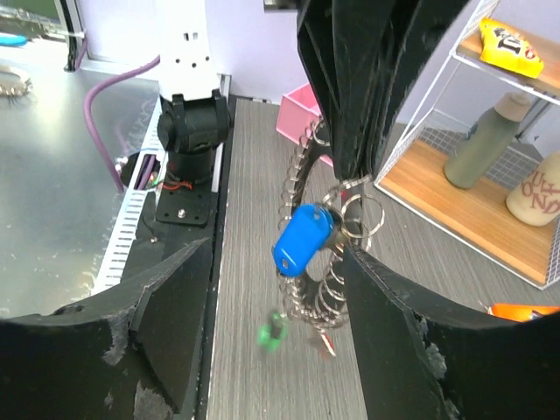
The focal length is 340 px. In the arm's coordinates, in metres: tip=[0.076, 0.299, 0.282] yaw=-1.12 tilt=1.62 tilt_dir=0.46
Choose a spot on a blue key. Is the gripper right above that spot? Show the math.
Blue key: at (308, 231)
Spot straight below the gripper: (227, 405)
Offset right in the image: about 0.019 m
Offset up in the image: about 0.024 m
Image right, in the arm's axes = (cos(yaw), sin(yaw)) = (cos(-1.12), sin(-1.12)) = (0.436, -0.900)
Image up, in the arm's axes = (-sin(yaw), cos(yaw)) = (0.900, 0.436)
Move = offset right * image right + offset up * image up = 0.019 * (0.436, -0.900) + 0.024 * (0.900, 0.436) = (0.030, -0.007) m
Target = tip + move = (0.076, 0.299) + (0.030, -0.007) = (0.106, 0.292) m
Distance to move = sqrt(0.030^2 + (-0.007)^2) = 0.031 m
Lined up (within 0.02 m)? 0.031 >= 0.02, so no
